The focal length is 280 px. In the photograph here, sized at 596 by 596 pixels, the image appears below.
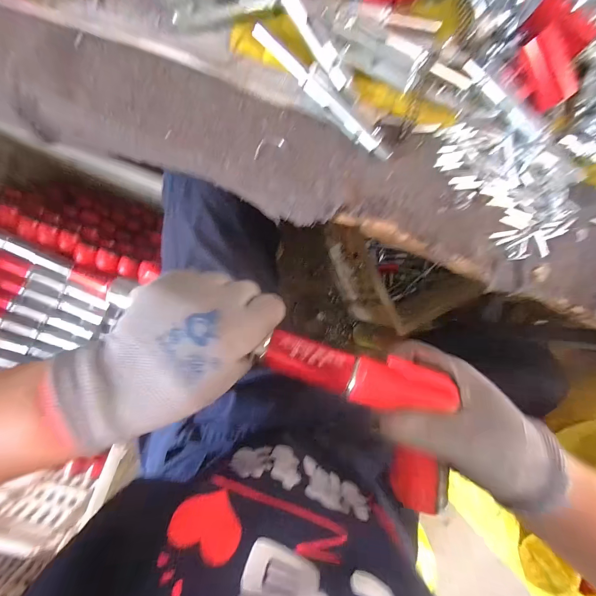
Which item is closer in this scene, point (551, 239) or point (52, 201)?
point (551, 239)

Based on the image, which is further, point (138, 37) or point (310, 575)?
point (138, 37)

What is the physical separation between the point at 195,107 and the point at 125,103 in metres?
0.056

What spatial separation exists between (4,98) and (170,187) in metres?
0.150

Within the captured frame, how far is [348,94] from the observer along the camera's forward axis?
0.256 m

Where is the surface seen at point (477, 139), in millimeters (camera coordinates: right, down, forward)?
(178, -156, 278)

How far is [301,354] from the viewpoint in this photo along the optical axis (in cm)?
19.2

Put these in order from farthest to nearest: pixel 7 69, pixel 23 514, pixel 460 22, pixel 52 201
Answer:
1. pixel 52 201
2. pixel 23 514
3. pixel 460 22
4. pixel 7 69

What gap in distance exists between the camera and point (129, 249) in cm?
53.4

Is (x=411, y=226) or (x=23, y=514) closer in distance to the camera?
(x=411, y=226)

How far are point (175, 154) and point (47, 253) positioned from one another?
1.333 feet

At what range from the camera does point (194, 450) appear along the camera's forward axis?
12.46 inches

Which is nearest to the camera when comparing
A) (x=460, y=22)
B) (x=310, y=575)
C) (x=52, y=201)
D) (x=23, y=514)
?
(x=310, y=575)

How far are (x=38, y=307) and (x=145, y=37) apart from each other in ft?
1.618

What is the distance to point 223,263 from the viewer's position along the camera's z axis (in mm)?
375

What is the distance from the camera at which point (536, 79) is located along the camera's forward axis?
0.268 m

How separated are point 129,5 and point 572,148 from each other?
43.4cm

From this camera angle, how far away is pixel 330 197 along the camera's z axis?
257mm

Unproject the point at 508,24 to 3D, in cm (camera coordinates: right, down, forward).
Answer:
(20.7, -26.9, 27.6)

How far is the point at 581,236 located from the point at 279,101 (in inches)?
13.22

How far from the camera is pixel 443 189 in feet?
0.911

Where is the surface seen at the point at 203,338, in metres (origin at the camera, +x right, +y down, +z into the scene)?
(-0.053, 0.023, 0.157)

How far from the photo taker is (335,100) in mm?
252
